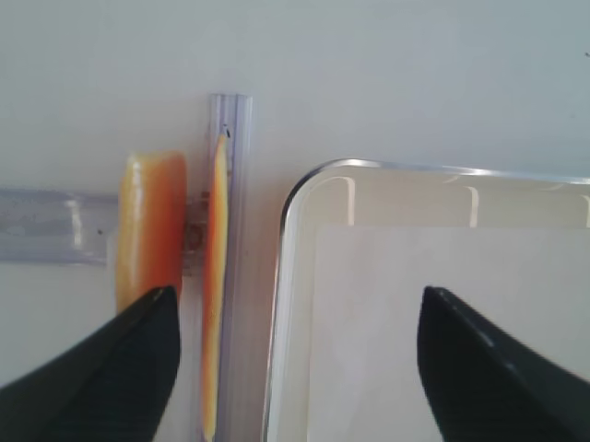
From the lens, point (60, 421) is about 6.3cm away.
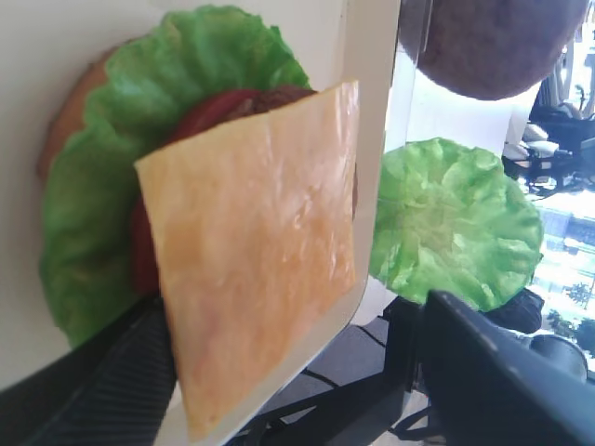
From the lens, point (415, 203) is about 29.8cm away.
